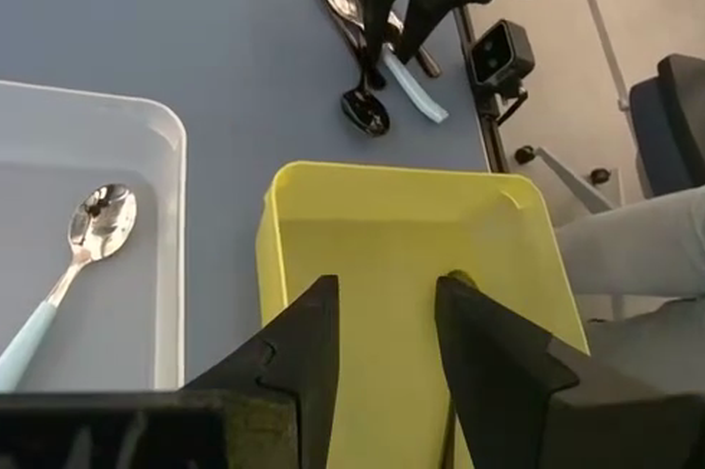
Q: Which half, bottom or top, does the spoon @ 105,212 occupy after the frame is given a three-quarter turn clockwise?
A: bottom
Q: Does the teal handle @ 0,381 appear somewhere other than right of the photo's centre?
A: yes
